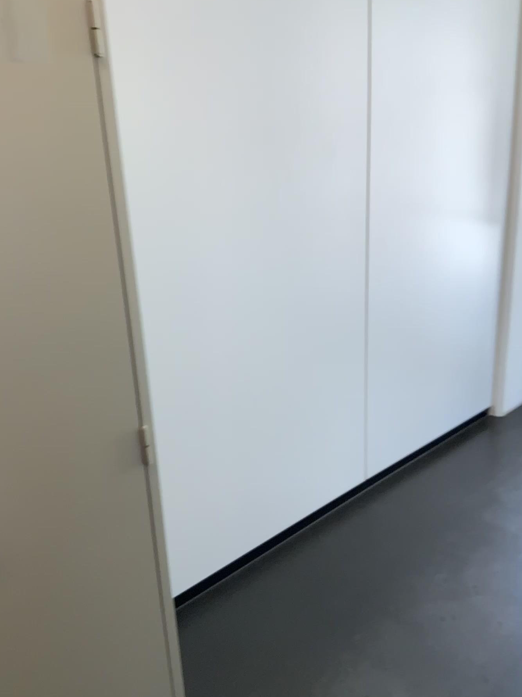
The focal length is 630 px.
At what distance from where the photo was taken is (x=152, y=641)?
4.89 ft

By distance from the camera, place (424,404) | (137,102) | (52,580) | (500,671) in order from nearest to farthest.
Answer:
(52,580) < (137,102) < (500,671) < (424,404)

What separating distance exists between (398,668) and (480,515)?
0.92 metres

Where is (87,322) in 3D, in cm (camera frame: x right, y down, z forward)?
(-33, -5, 120)

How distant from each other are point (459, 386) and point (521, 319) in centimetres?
54

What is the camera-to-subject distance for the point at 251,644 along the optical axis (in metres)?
2.05

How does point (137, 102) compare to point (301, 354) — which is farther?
point (301, 354)

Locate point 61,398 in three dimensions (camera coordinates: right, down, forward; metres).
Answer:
(-0.38, 0.09, 1.19)

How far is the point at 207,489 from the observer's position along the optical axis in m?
2.21

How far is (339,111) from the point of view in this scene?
7.44 ft

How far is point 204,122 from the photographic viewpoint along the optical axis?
73.9 inches

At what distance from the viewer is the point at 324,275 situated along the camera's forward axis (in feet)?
7.85

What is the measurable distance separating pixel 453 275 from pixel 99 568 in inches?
89.4

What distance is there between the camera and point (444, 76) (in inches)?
105

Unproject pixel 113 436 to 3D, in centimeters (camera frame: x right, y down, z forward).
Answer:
(-30, 18, 130)

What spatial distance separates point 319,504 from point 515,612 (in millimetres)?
853

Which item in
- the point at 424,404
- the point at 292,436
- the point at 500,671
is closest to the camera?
the point at 500,671

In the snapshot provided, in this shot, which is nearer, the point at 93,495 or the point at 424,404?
the point at 93,495

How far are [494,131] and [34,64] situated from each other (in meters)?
2.62

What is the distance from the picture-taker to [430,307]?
2951mm

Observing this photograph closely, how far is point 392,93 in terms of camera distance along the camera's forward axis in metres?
2.44

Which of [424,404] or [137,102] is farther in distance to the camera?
[424,404]

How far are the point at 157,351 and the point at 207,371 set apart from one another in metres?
0.23
